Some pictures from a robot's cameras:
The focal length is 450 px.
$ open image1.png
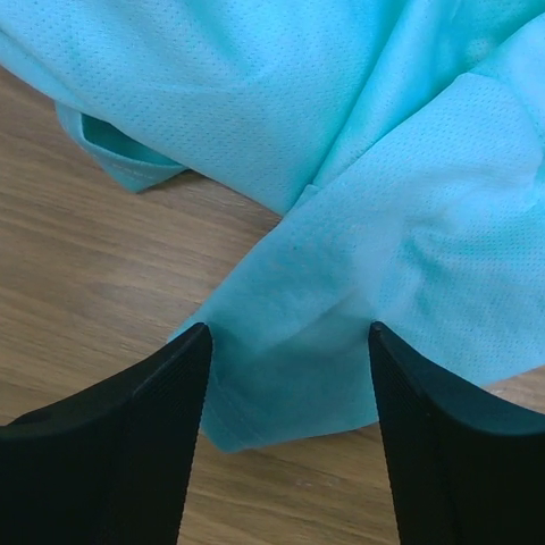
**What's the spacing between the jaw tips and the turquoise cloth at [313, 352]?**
The turquoise cloth at [313, 352] is 1.1 cm away.

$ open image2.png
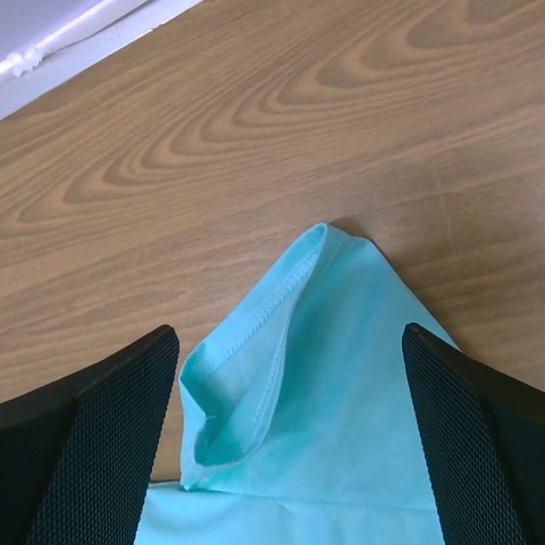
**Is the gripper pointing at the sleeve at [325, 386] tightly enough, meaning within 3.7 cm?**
No.

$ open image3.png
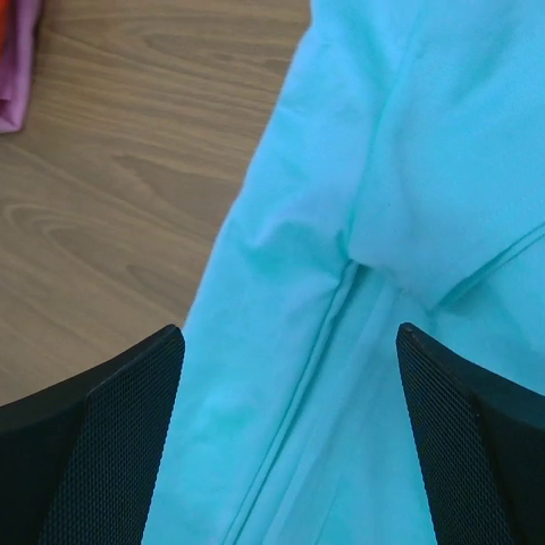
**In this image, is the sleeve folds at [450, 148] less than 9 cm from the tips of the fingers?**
No.

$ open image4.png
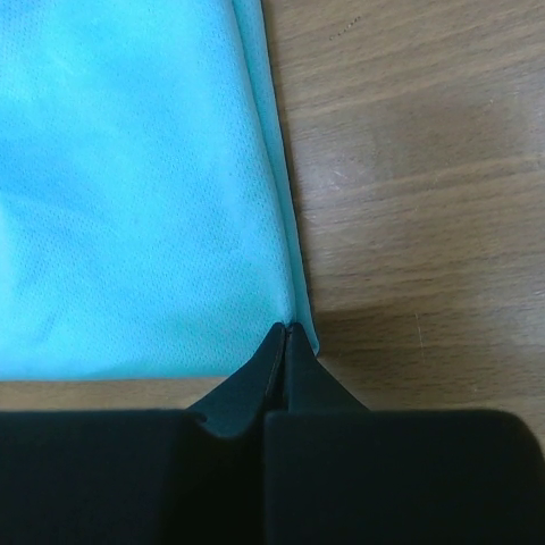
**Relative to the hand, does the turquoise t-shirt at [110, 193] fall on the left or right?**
Left, as far as I can tell.

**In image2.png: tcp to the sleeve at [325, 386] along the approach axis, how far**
Looks like 1.4 cm.

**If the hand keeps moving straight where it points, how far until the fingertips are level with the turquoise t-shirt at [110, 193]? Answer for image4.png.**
Something like 4.1 cm.

